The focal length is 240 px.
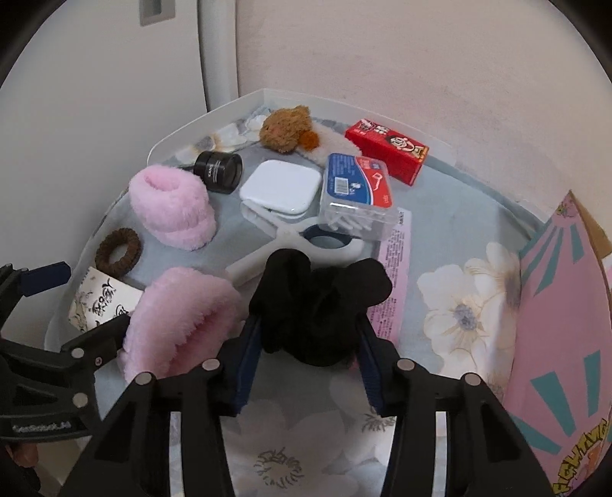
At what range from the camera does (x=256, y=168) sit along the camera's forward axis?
0.676 ft

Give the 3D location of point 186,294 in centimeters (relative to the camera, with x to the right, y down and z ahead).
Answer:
(-5.7, 1.8, 10.2)

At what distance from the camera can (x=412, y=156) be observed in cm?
19.8

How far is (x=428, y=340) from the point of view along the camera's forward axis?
13.5cm

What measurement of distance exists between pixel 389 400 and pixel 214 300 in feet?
0.30

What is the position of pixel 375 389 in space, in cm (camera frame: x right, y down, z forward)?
(2.6, 4.9, 7.5)

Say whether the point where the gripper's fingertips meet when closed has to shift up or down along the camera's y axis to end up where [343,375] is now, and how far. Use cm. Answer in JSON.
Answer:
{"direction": "down", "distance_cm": 3.1}

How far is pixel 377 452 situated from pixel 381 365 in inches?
2.90

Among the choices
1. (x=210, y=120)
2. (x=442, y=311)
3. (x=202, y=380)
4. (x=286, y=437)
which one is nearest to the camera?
(x=202, y=380)

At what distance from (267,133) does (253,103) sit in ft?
0.30

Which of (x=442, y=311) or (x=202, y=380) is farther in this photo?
(x=442, y=311)

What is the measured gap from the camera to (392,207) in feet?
0.47

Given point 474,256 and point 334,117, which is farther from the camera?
point 334,117

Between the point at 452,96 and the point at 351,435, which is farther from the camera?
the point at 452,96

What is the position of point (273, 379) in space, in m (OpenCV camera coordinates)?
(-0.018, 0.068, 0.118)

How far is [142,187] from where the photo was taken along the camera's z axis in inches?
5.07

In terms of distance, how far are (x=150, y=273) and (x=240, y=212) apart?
8.4 cm

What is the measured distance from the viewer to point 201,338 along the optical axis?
10.6cm

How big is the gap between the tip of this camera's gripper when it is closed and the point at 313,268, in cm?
3.4

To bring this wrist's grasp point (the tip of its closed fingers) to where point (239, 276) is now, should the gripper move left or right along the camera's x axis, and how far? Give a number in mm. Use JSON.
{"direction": "left", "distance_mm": 41}

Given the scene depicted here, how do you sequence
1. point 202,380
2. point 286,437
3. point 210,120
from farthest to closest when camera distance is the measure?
point 210,120 → point 286,437 → point 202,380

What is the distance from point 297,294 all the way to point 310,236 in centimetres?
5.4

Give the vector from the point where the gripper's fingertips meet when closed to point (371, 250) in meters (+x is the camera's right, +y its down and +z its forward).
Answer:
(0.045, -0.041, 0.029)

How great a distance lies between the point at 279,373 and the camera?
120 mm

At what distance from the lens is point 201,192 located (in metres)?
0.14

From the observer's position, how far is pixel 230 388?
6.7 cm

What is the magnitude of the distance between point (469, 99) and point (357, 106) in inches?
5.35
